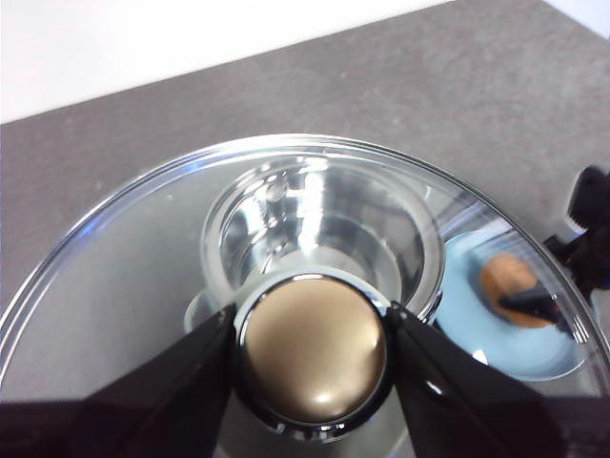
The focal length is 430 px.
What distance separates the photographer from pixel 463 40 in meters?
0.905

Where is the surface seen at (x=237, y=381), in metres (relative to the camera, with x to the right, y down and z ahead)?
(-0.018, 0.037, 0.105)

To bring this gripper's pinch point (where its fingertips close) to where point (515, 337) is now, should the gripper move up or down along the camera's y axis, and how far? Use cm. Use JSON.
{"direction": "down", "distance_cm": 9.9}

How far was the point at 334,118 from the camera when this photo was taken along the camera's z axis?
74.1 centimetres

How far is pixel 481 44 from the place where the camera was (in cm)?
89.6

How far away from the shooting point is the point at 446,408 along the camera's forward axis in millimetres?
84

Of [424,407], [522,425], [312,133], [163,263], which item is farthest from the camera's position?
[312,133]

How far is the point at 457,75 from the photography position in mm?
828

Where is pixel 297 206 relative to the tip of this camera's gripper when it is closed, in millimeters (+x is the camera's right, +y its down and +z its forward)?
(-7, -38, 85)

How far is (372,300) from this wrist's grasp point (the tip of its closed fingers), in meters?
0.026

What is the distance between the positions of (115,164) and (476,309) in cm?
55.2

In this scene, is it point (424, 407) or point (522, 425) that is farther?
point (424, 407)

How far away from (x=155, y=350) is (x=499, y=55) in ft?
2.722

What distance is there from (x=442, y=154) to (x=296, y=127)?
0.243 m

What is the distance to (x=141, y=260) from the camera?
21.46 inches

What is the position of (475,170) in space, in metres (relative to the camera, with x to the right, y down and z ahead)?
(0.256, -0.093, 0.681)

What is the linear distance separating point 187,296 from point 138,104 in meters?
0.410

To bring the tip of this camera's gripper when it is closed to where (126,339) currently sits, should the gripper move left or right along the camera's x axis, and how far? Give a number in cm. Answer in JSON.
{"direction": "left", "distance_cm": 21.0}

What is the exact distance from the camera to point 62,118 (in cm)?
72.3

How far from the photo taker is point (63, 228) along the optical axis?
1.927 feet

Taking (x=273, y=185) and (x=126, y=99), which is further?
(x=126, y=99)

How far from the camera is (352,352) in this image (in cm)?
10.4

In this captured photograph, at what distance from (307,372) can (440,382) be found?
0.031 m

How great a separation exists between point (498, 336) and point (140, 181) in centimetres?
45.7

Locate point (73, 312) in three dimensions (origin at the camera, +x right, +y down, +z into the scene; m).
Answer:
(-0.278, 0.097, 0.509)

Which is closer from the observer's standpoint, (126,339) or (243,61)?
(126,339)

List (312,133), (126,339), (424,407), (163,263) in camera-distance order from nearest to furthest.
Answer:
(424,407)
(126,339)
(163,263)
(312,133)
